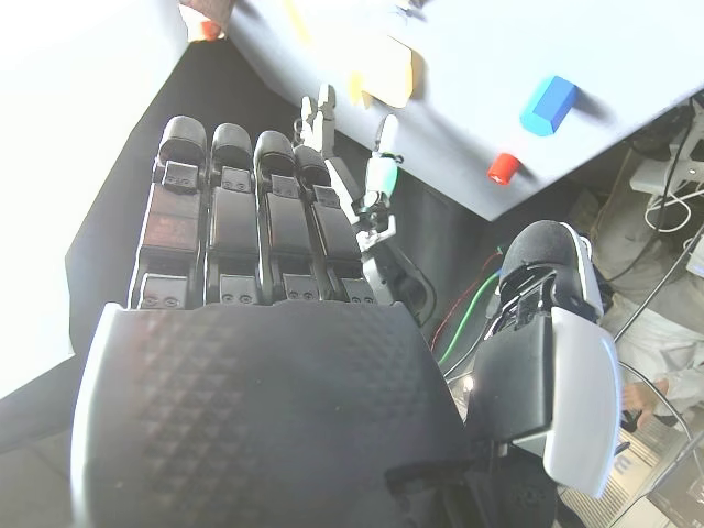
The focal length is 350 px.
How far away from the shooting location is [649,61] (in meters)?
0.222

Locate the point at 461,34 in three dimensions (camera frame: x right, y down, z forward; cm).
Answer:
(9.3, -21.1, 29.8)

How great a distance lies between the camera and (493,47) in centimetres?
29.3

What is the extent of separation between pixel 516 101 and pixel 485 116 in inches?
2.25

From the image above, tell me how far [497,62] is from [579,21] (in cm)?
8.7

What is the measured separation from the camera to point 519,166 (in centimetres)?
46.6

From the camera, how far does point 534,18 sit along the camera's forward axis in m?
0.244

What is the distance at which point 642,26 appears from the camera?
0.673ft

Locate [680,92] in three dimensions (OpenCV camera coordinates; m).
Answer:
(0.225, -0.126, 0.229)

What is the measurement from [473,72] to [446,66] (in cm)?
3.2

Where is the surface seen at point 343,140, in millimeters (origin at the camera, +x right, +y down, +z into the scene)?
(-28, -311, 808)

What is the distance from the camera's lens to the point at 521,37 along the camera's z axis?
0.266 meters

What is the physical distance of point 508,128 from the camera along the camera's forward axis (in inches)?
15.51

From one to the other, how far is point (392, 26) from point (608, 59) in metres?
0.200

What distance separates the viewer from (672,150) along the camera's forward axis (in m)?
0.654

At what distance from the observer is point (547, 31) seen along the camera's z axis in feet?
0.810
